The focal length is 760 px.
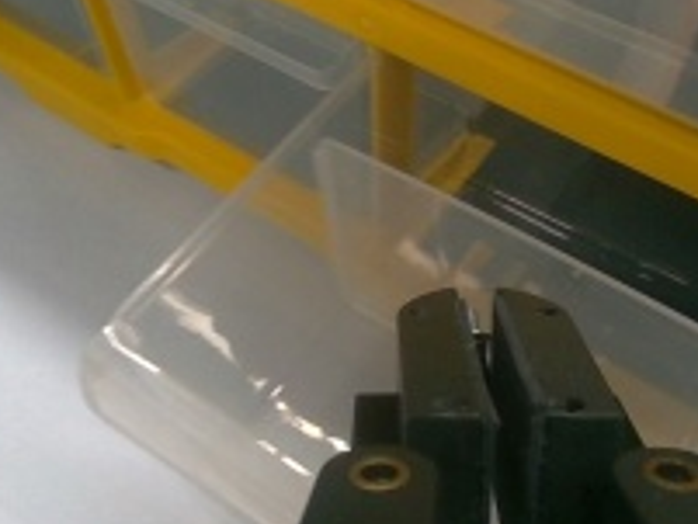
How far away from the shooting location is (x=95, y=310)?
0.279 metres

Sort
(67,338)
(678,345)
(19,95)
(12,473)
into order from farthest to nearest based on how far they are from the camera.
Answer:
(19,95)
(67,338)
(12,473)
(678,345)

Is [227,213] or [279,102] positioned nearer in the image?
[227,213]

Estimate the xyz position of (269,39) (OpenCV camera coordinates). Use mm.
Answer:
(-21, -58, 207)

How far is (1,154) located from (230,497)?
185 mm

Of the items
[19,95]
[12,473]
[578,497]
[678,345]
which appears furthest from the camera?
[19,95]

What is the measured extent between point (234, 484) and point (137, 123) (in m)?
0.144

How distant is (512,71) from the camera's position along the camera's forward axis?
6.48 inches

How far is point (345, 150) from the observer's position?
7.05 inches

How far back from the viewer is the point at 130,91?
0.297 m

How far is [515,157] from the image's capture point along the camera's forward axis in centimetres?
26.0

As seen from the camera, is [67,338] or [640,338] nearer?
[640,338]

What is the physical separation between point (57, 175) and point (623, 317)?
24.3 cm

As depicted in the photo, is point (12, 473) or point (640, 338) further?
point (12, 473)

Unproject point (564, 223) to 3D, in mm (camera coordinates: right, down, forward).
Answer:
(72, -13, 249)

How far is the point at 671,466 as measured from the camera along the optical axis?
0.069 metres

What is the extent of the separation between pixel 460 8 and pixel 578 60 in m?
0.029

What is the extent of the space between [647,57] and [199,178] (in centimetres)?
19.0

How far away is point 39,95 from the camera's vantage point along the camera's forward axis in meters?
0.327

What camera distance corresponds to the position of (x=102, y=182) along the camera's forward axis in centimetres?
31.4

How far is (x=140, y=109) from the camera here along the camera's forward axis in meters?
0.300

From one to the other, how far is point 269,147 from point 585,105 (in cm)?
13.8

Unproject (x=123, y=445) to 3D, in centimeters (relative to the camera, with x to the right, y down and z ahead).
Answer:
(-7.3, 6.0, 24.7)
